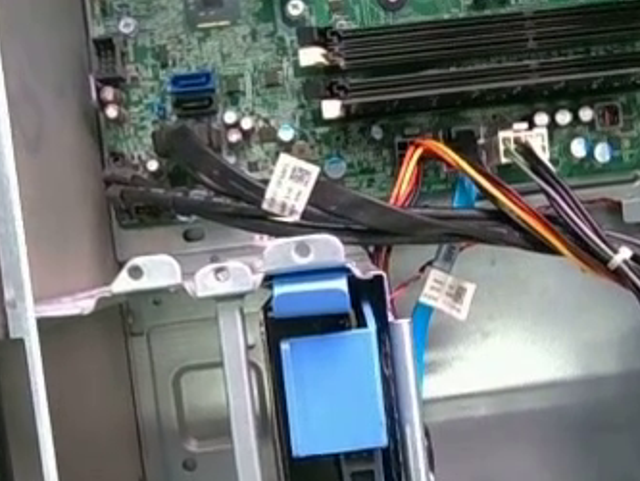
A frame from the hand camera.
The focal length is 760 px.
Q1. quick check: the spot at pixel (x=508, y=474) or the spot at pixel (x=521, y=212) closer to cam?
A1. Looks like the spot at pixel (x=521, y=212).

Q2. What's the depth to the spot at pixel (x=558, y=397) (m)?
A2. Close to 0.322 m.

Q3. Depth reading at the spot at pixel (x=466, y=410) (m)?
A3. Maybe 0.322 m.

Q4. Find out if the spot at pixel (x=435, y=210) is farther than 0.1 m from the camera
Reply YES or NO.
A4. YES

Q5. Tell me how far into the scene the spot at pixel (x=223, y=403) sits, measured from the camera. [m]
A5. 0.320 m from the camera.

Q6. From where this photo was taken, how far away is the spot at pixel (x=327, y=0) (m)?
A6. Depth: 0.304 m.

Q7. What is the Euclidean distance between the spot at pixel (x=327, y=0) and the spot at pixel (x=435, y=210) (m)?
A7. Approximately 0.105 m.

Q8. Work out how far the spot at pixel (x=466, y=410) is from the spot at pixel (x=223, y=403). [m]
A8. About 0.103 m, straight-line.

